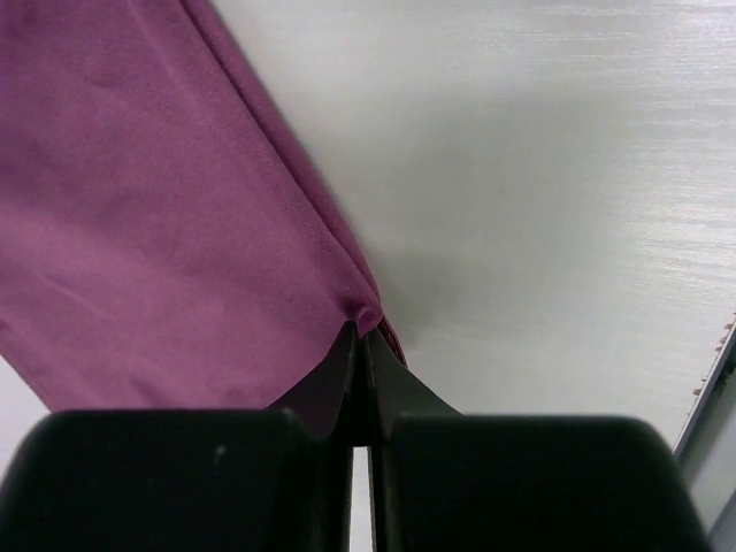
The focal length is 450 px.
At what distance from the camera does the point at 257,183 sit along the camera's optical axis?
0.146m

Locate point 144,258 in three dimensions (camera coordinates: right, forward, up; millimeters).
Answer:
(-91, 182, 8)

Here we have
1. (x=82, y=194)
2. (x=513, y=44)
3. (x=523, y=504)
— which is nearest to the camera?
(x=523, y=504)

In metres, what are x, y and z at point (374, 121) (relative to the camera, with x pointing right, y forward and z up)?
(0.001, 0.126, 0.044)

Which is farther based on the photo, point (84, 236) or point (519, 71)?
point (84, 236)

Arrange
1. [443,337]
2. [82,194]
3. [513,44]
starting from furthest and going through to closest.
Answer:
[82,194]
[443,337]
[513,44]

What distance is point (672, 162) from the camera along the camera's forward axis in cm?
10.4

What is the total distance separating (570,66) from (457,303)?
0.240 ft

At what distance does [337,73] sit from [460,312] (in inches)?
3.18

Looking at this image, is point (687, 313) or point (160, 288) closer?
point (687, 313)

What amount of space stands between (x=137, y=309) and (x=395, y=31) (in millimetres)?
159

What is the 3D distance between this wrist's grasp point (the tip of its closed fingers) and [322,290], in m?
0.020

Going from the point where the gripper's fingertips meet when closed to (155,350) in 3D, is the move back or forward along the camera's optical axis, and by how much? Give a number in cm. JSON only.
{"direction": "forward", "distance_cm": 5.8}

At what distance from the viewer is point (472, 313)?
0.145 m

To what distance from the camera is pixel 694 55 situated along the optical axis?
9.3 cm

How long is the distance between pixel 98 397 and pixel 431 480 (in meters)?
0.265

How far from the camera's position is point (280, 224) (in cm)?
14.9

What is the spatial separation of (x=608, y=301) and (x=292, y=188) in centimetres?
10.0

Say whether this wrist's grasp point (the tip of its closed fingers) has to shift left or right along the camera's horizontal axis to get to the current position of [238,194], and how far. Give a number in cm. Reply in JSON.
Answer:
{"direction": "left", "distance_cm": 4.0}

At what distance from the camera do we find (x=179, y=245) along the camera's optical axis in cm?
17.1

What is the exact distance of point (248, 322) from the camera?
17.6cm

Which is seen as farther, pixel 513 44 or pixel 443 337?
pixel 443 337

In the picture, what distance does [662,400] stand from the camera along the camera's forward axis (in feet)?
0.442

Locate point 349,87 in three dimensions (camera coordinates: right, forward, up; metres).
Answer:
(-0.006, 0.124, 0.052)

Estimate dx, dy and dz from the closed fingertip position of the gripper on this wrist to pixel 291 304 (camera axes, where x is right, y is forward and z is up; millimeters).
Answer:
(-25, 14, 9)

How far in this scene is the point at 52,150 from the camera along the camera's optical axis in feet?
0.569

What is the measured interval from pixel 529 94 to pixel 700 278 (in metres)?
0.064
